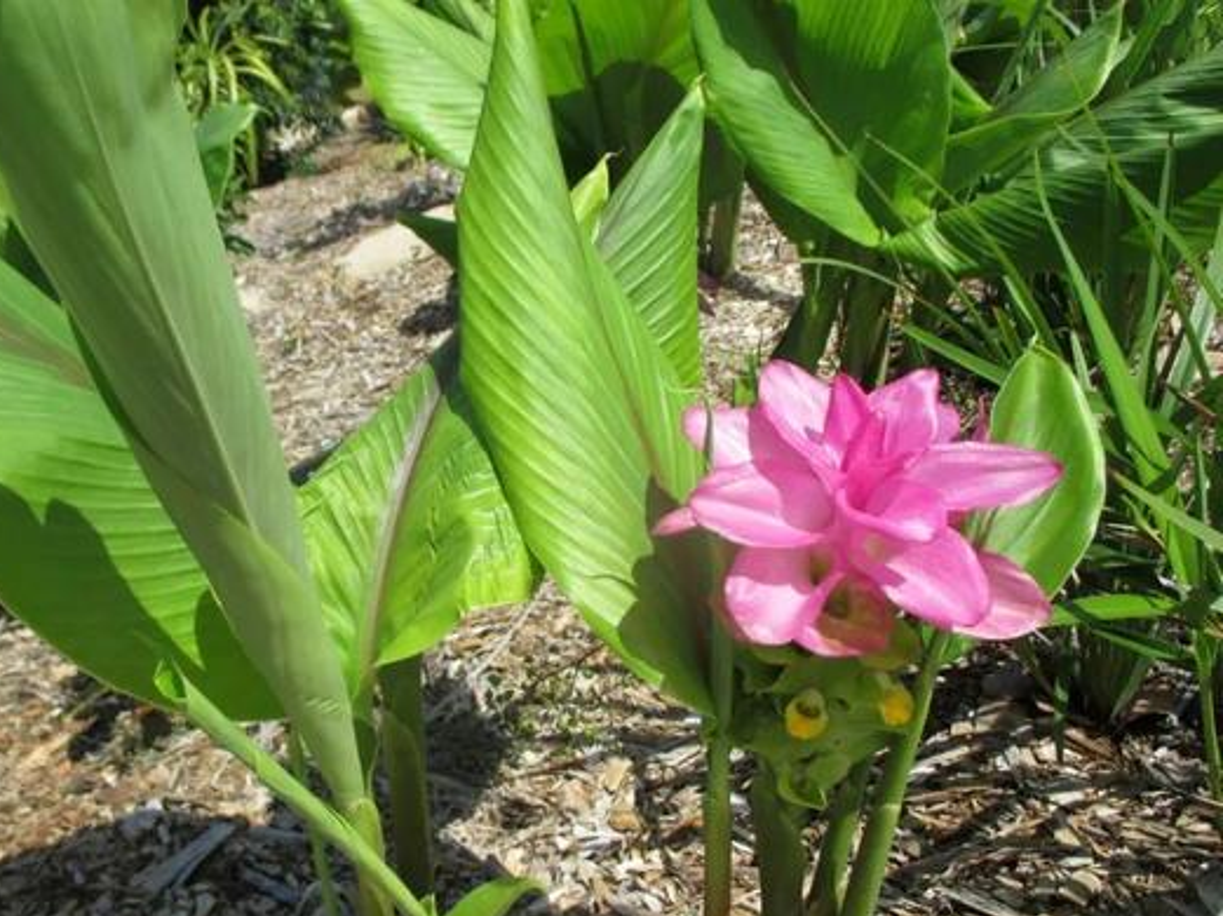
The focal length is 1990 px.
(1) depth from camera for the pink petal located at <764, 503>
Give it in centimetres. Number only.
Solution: 55.0
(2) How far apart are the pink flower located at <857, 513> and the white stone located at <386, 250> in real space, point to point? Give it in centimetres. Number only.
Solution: 138.4
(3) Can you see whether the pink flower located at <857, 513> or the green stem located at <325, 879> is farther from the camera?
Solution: green stem
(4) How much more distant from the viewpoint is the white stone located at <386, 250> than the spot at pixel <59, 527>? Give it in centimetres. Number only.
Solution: 123.9
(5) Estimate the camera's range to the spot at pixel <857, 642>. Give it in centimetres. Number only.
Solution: 55.0
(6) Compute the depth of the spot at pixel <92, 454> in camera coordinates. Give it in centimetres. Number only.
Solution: 66.7
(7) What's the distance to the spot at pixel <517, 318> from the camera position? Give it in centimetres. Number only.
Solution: 61.7
